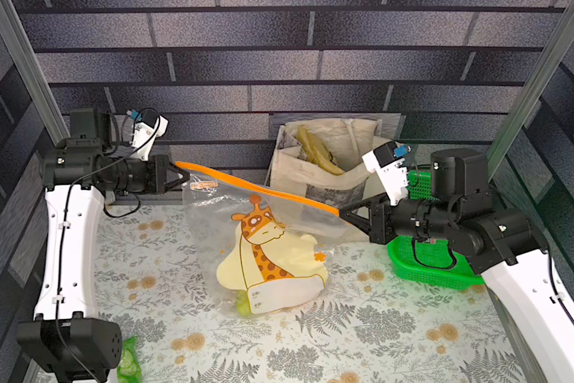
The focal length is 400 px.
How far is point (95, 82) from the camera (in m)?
0.967
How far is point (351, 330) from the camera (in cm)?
96.4
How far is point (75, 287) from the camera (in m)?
0.494
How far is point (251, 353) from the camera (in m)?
0.928
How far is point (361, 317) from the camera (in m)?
0.986
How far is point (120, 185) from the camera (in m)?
0.648
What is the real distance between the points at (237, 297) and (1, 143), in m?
0.609
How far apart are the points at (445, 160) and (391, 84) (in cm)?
55.4
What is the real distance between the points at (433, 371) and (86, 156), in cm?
83.4
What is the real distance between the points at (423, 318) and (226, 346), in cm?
49.2
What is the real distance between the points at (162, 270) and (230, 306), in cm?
23.0
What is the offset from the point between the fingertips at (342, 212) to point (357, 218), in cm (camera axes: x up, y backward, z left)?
-1.1, 1.1, -2.3
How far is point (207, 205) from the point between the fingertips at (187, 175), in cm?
7.3
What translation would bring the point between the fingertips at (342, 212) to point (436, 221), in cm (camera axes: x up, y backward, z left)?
-2.2, 13.1, -10.5
